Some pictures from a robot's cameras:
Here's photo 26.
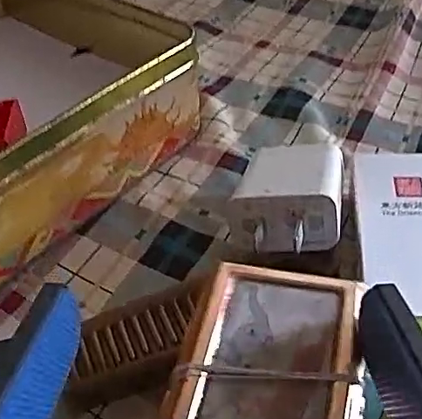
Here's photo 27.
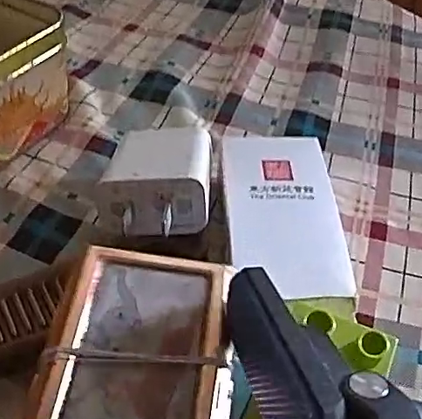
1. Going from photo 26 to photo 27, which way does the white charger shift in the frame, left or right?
left
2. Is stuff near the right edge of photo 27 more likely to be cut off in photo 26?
yes
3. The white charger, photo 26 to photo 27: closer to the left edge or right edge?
left edge
